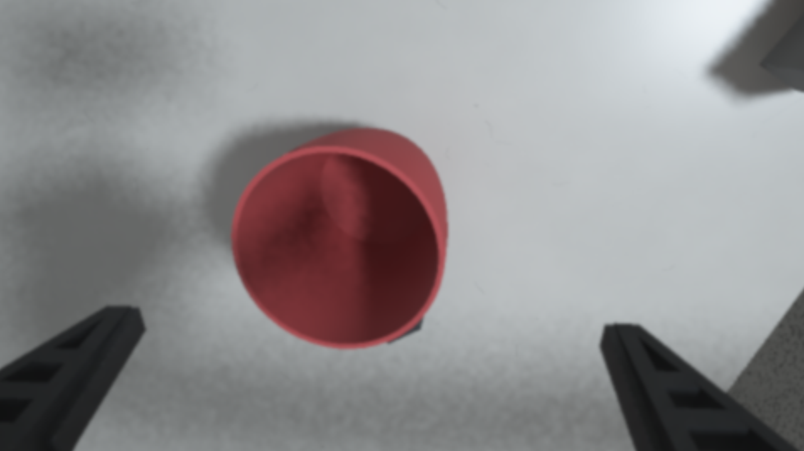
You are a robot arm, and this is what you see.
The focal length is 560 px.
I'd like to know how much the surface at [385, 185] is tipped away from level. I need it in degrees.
0 degrees.
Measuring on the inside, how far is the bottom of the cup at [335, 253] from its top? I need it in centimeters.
9.7 centimeters.
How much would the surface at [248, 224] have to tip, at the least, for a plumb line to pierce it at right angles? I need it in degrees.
89 degrees.
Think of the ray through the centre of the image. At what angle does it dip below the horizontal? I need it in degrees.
68 degrees.
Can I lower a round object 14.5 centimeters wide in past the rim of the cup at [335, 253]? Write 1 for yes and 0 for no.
0
